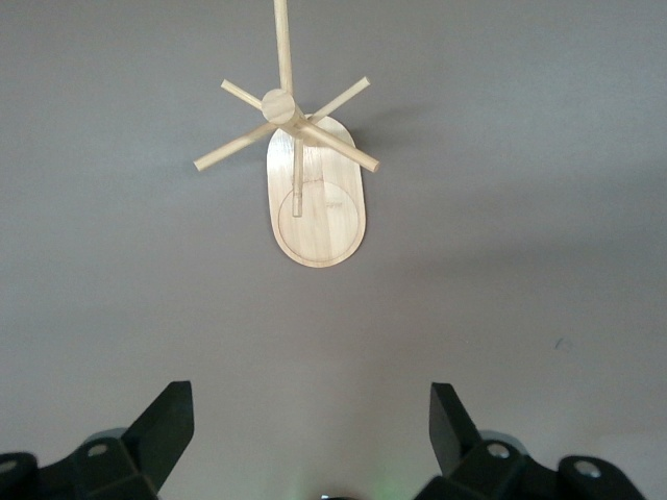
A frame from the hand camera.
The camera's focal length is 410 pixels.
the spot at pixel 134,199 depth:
60.1 centimetres
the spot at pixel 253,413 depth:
67.0 centimetres
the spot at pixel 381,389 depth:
65.7 centimetres
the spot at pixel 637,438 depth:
66.8 centimetres
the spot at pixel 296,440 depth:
67.8 centimetres
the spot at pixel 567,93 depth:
56.2 centimetres
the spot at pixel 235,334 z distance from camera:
64.2 centimetres
